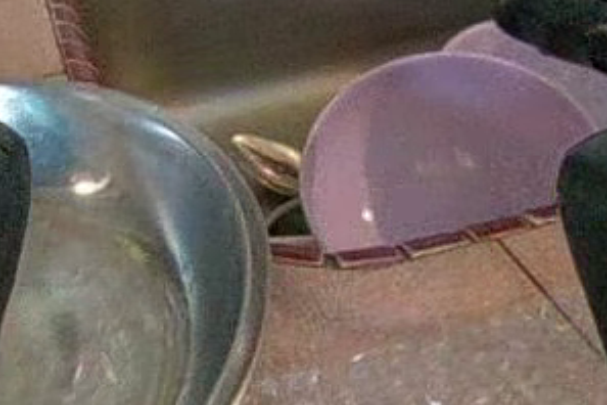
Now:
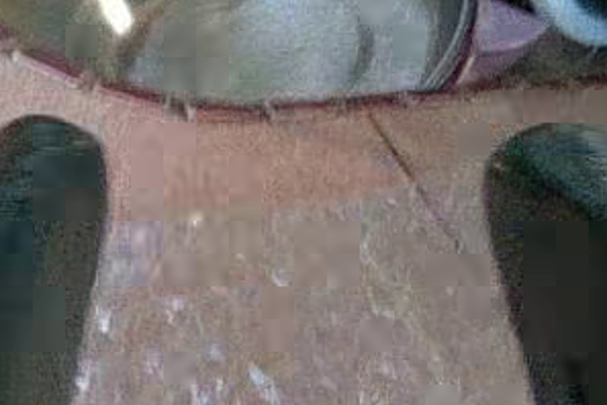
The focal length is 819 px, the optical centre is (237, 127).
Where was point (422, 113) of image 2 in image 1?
[546, 230]
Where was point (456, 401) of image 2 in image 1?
out of view
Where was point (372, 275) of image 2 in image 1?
[517, 388]
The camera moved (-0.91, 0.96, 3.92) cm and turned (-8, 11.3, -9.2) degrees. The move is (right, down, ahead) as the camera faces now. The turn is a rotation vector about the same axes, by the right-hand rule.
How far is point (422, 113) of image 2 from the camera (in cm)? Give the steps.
Same point in image 1: (546, 230)
Lens distortion: small
With the camera's turn undone = (546, 230) rotated by (8, -11.3, 9.2) degrees = (360, 146)
Shift in x = 360 - 422 = -62 px
Pixels from centre = 360 - 237 = 123 px
Depth = (focal length · move right - pixels from centre · move ahead) / shift = (819 · (-0.91) - 123 · 3.92) / (-62) = (-745.29 - 482.16) / (-62) = -1227.45 / (-62) = 19.8 cm
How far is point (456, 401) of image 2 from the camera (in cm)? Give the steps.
Same point in image 1: out of view, so can't triangulate
Depth by eye ≈ 14.3 cm
